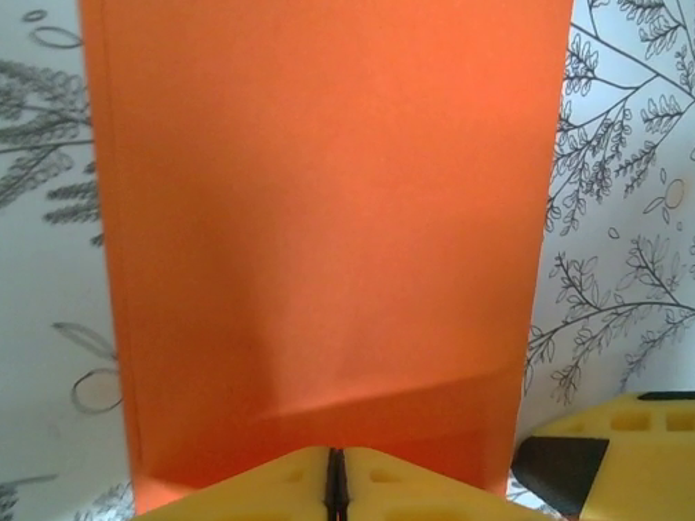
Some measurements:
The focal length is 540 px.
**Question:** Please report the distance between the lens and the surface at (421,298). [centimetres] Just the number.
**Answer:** 11.7

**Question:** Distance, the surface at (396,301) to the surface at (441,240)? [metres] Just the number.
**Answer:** 0.016

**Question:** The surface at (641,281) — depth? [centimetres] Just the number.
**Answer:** 16.3

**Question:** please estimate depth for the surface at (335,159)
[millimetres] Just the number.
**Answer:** 98

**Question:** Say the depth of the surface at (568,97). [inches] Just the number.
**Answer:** 5.0

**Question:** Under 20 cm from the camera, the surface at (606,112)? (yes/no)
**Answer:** yes

